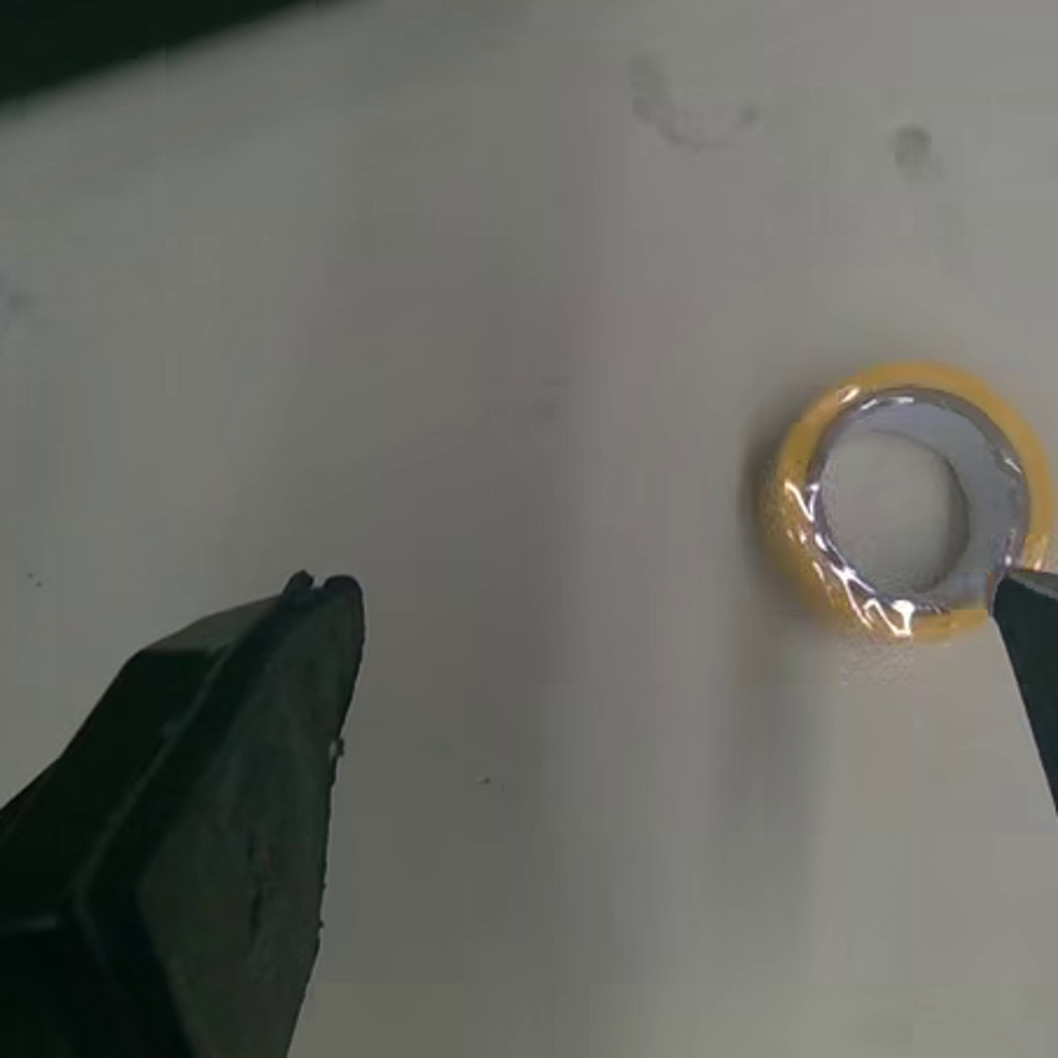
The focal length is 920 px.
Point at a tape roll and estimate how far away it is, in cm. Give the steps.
Position in the image: (944, 409)
Edges: (803, 596), (1013, 409)
Size in the image = √((1013 − 803)² + (596 − 409)²) = 281 px
Physical size ≈ 5.4 cm
Distance = focal length × physical size / size in the image = 920 × 5.4 / 281 = 17.7 cm
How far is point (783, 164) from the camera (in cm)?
18.7
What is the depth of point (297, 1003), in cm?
7.6
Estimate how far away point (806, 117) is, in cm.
19.0
